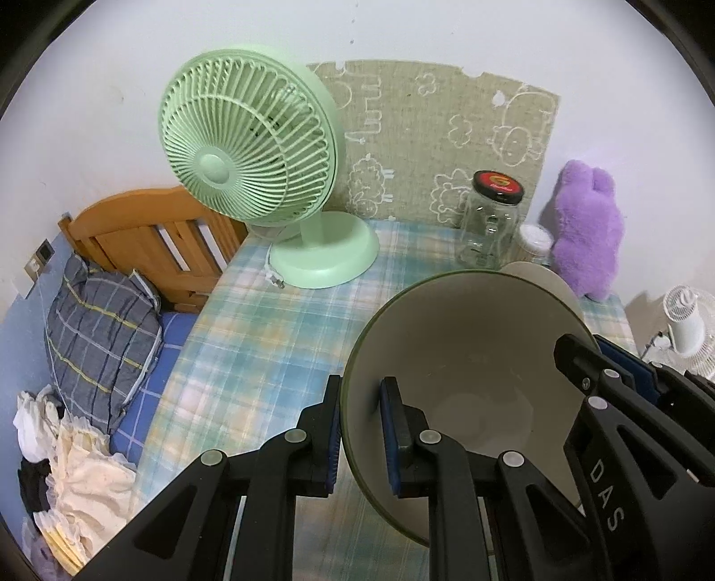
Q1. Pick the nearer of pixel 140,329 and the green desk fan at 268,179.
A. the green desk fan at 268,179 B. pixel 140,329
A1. A

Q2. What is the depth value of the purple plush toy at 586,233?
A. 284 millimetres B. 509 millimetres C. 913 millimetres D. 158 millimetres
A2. A

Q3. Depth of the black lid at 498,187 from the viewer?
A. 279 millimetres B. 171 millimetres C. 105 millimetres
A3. A

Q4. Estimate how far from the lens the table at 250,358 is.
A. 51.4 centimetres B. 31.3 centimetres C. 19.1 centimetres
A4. B

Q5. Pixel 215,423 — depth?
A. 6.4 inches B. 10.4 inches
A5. B

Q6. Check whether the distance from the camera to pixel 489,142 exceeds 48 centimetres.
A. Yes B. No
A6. B

